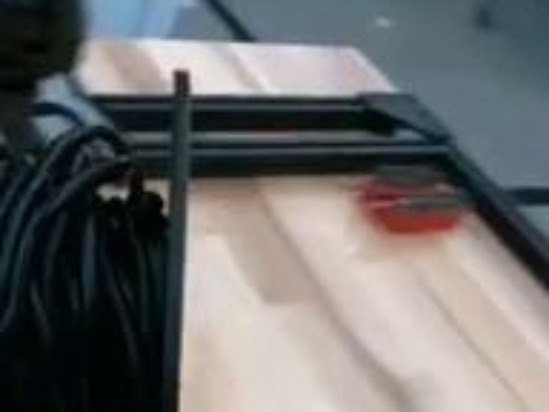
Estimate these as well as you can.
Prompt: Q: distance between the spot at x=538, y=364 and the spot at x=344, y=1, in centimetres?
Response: approx. 269.7 cm

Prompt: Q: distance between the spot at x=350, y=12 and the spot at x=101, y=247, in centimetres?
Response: approx. 311.2 cm

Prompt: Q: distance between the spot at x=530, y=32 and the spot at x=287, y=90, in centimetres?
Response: approx. 288.4 cm

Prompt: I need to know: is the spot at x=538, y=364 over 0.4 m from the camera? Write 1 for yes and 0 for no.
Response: 1

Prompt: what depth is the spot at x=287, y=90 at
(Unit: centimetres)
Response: approx. 79.3 cm

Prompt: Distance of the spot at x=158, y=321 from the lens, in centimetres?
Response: approx. 11.9 cm

